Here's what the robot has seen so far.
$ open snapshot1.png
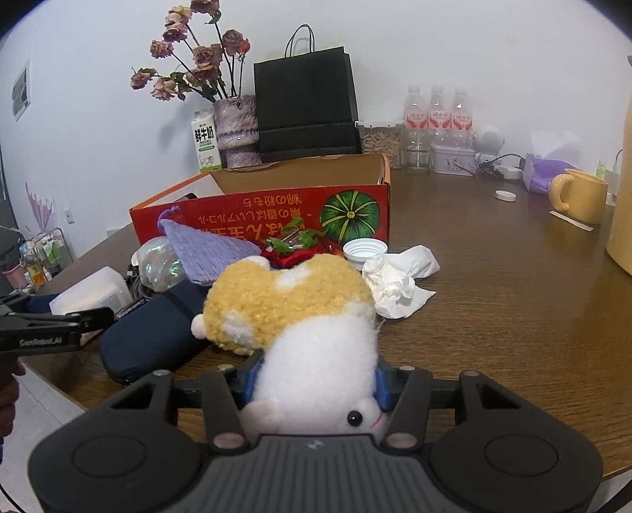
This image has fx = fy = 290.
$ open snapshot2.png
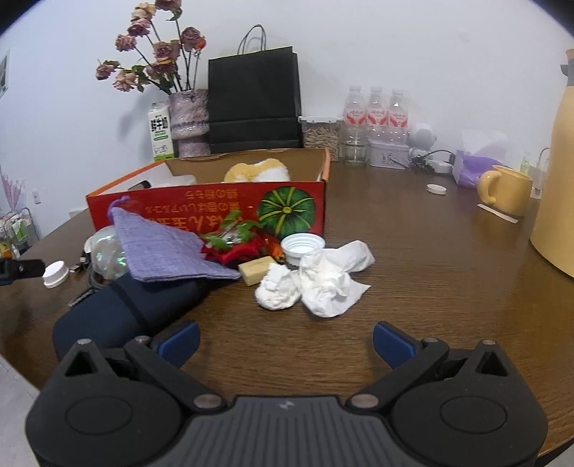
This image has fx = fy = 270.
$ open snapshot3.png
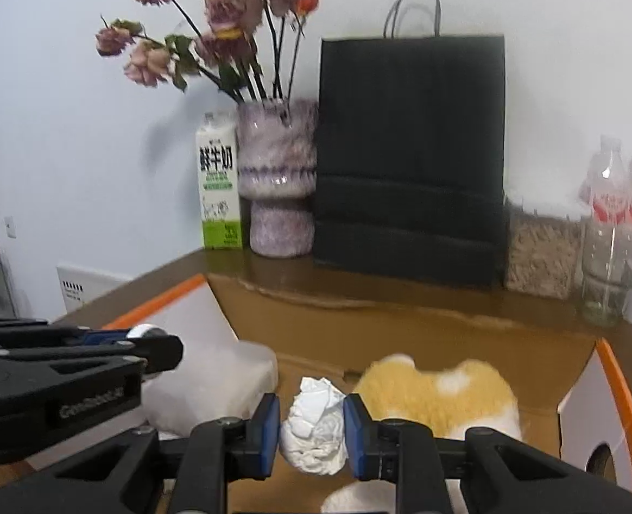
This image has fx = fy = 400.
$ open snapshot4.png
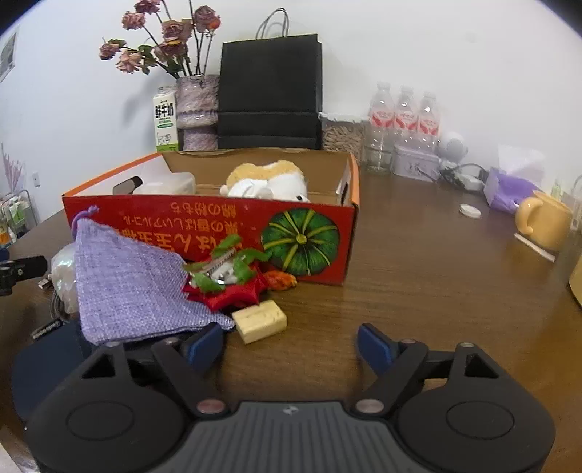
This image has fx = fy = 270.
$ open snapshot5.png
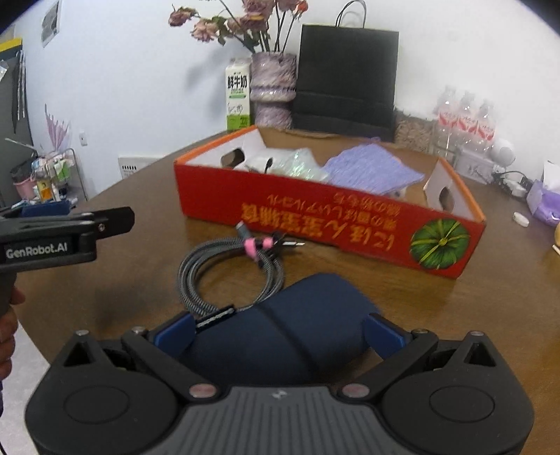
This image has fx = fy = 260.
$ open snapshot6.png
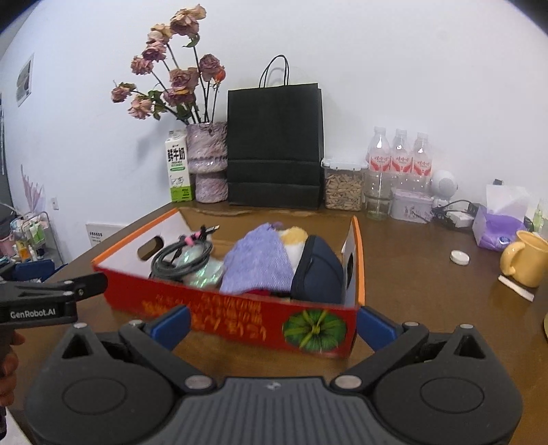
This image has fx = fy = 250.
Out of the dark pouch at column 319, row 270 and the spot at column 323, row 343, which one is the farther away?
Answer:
the dark pouch at column 319, row 270
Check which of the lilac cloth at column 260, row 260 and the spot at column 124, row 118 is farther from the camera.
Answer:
the spot at column 124, row 118
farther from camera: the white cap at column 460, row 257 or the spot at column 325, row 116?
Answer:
the spot at column 325, row 116
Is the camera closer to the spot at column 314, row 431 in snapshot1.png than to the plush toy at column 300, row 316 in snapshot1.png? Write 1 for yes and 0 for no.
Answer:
1
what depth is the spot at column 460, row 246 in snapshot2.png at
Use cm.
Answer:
approximately 27.7 centimeters
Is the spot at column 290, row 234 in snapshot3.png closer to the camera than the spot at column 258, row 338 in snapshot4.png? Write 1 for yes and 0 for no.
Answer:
0
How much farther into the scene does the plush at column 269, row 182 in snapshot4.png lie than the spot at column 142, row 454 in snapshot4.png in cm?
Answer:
approximately 26.7 centimeters
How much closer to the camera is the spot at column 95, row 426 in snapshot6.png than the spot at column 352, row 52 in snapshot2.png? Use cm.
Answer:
55.7 centimeters
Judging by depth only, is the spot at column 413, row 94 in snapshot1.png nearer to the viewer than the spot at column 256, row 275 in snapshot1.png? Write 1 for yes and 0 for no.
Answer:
0
